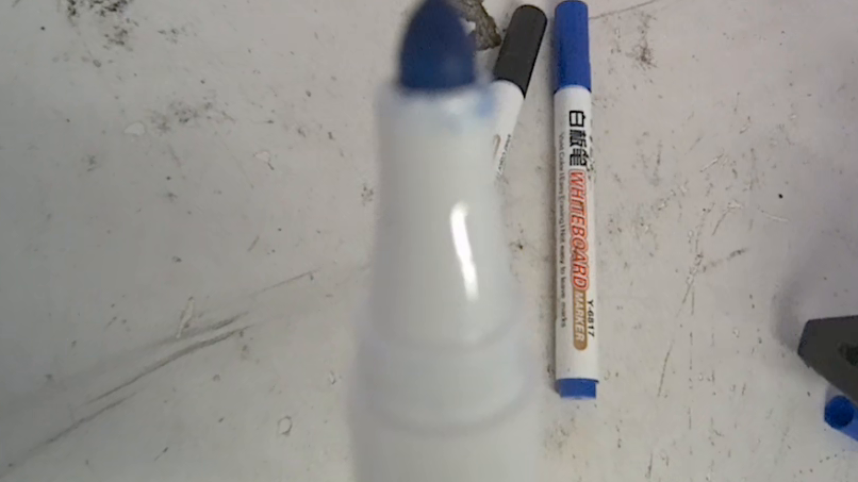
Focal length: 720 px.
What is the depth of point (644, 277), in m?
0.27
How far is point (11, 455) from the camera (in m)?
0.16
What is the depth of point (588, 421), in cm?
24.3
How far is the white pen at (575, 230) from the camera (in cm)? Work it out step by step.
Actual span ≈ 13.7 cm
Edges: (574, 0), (576, 398)
Span in the image = √((576 - 574)² + (398 - 0)²) = 398 px
Depth = focal length × actual span / span in the image = 720 × 13.7 / 398 = 24.8 cm
